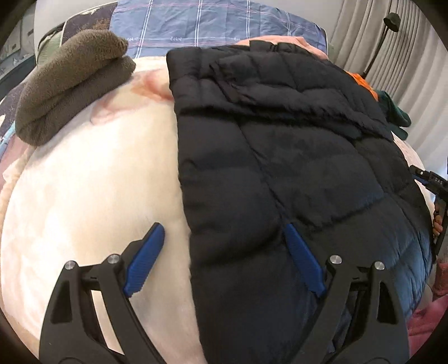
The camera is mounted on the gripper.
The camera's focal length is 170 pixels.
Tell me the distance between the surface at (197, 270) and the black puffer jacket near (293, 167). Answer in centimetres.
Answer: 12.0 cm
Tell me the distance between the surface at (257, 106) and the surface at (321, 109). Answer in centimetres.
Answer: 9.3 cm
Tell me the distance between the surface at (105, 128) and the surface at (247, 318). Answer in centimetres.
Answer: 24.3 cm
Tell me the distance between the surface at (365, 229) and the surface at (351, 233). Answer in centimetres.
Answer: 2.1 cm
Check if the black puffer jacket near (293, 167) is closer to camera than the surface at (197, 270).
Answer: no
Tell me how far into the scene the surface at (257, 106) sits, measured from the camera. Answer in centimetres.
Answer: 17.4 cm
